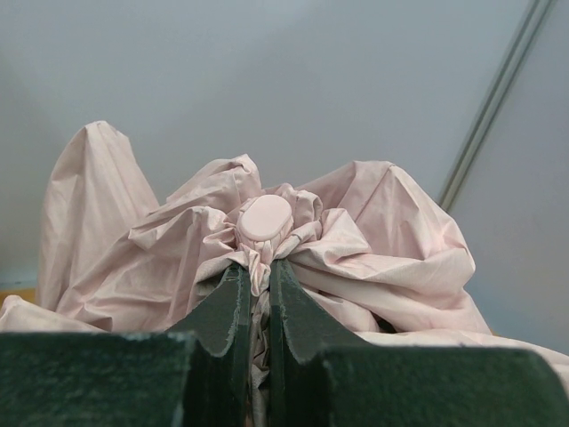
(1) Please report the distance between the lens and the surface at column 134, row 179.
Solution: 21.2cm from the camera.
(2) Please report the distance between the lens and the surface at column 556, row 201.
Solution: 71.0cm from the camera.
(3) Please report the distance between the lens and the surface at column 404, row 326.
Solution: 15.5cm from the camera.
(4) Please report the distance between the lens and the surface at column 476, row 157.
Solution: 84.9cm from the camera.
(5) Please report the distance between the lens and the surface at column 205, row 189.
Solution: 15.4cm from the camera.
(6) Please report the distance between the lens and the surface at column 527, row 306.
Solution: 75.3cm from the camera.
